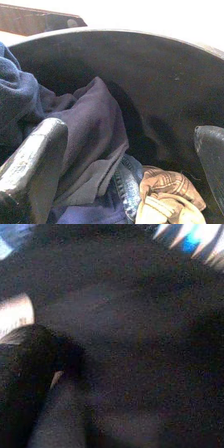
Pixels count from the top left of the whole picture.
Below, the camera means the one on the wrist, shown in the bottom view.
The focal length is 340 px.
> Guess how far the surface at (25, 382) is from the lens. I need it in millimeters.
73 mm
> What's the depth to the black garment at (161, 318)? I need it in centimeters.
10.4 cm
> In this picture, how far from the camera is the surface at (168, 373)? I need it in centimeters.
9.2 cm
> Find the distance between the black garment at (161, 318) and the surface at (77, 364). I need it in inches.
1.2 in
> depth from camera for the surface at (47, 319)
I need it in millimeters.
108 mm
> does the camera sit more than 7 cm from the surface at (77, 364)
yes
